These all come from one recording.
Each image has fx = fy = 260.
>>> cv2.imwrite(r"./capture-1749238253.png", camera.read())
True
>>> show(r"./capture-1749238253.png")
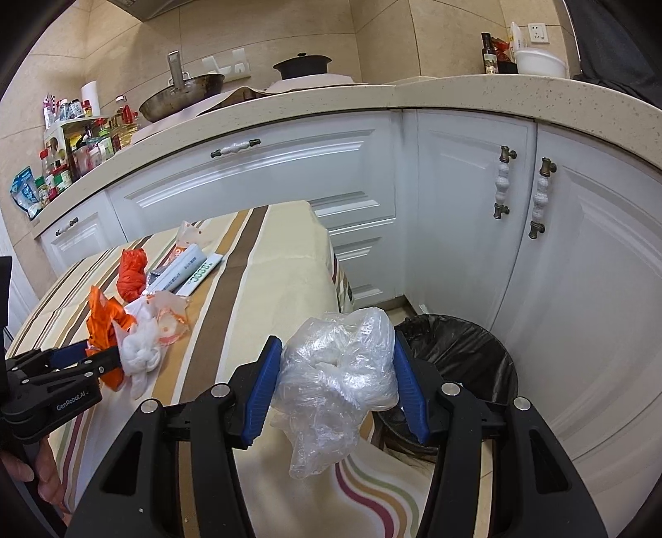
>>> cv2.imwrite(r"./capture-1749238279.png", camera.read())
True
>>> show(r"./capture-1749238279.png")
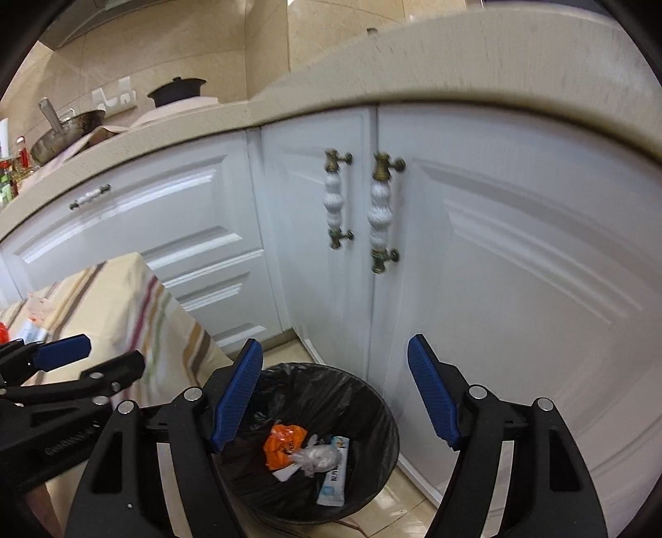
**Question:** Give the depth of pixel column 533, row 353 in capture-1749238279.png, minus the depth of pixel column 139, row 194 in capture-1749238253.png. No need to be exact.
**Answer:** -348 millimeters.

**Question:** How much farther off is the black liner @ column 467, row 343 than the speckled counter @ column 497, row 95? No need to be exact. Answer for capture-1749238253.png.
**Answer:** 210 millimeters.

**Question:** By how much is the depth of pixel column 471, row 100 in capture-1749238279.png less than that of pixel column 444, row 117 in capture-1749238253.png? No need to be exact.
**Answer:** 290 millimeters.

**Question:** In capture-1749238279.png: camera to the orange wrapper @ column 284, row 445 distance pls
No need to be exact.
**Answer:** 349 millimeters.

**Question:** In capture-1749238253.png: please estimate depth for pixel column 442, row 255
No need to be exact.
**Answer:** 594 millimeters.

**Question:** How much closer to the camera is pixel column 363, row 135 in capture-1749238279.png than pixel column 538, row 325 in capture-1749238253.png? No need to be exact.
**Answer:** 91 millimeters.

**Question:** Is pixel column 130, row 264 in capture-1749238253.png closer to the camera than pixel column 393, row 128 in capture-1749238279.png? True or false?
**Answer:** False.

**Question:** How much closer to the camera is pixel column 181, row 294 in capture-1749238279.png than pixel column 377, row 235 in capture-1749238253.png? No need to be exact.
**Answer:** 156 millimeters.

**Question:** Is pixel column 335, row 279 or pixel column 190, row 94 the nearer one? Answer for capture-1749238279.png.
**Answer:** Pixel column 335, row 279.

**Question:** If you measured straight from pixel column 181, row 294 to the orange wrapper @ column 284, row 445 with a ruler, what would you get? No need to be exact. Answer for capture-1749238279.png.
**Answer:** 471 millimeters.

